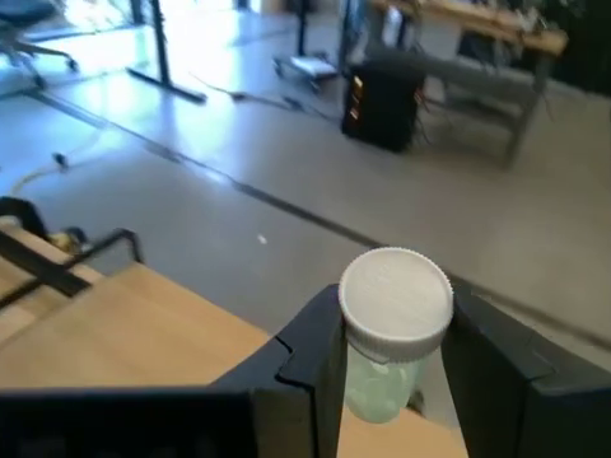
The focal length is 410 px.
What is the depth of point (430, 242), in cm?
209.3
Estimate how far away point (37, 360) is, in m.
0.261
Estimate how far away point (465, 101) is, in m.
2.991
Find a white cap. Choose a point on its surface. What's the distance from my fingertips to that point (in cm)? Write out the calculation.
Where the fingertips would meet: pixel (397, 299), depth: about 10.9 cm
White cap: pixel (395, 293), depth: about 9.3 cm
Forward = object depth - fingertip depth = 9.3 - 10.9 = -1.6 cm
Right of the fingertips: about -0.2 cm
Down from the fingertips: about -0.4 cm
Total distance = sqrt(forward^2 + right^2 + down^2) = sqrt((-1.6)^2 + (-0.2)^2 + (-0.4)^2) = 1.7 cm
